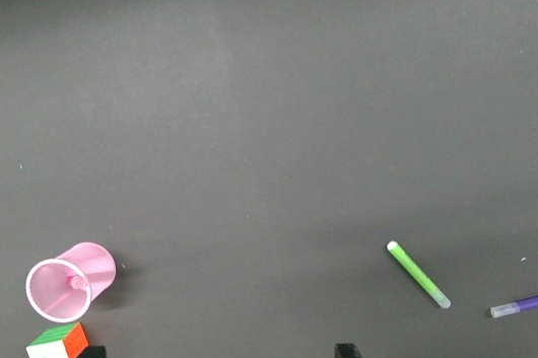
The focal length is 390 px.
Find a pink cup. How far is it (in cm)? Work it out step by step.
Position in the image: (62, 285)
Opposite edges: (37, 312), (101, 247)
Span in the image = sqrt((101 - 37)^2 + (312 - 247)^2) = 91 px
Real span: about 12.5 cm
Depth = focal length * real span / span in the image = 390 * 12.5 / 91 = 53.6 cm
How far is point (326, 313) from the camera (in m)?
0.603
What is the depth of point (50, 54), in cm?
54.7
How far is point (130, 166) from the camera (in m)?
0.575
